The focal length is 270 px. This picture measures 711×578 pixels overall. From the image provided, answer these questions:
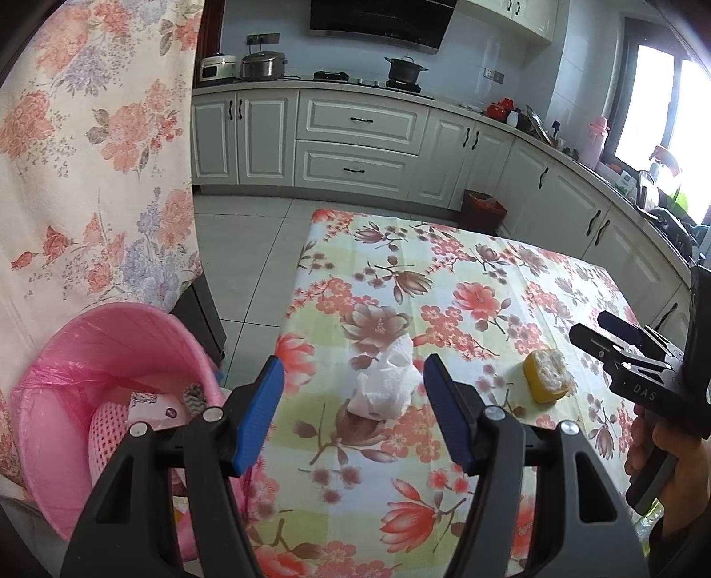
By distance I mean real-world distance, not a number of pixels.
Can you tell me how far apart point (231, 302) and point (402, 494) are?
1.06m

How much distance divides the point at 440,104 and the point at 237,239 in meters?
1.36

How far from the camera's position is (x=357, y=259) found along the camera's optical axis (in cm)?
39.2

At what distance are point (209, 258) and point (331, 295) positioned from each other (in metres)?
1.16

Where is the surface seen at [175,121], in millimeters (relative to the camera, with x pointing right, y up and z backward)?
(-337, 324, -359)

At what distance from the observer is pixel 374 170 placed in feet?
5.13

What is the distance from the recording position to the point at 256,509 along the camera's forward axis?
16.2 cm

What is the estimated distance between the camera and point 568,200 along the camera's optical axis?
0.93 meters

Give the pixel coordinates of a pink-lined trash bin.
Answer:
(89,382)

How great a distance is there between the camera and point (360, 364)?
0.908 ft

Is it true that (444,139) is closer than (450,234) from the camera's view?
No

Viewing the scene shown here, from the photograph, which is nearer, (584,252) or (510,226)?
(584,252)

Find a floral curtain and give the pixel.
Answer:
(89, 156)

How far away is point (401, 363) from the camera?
254mm

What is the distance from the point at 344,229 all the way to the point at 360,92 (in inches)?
49.95

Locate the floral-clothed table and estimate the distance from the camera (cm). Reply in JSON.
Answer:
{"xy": [467, 275], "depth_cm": 40.3}

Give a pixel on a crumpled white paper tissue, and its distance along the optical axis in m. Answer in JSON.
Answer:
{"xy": [389, 384], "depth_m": 0.217}

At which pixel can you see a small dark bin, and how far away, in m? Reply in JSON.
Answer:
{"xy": [482, 211], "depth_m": 1.461}

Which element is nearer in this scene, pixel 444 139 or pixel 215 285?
pixel 215 285

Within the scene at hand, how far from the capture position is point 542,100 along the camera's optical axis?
118.2 centimetres

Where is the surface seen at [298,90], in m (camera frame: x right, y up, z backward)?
(-0.310, 1.130, -1.204)

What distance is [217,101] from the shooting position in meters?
1.20
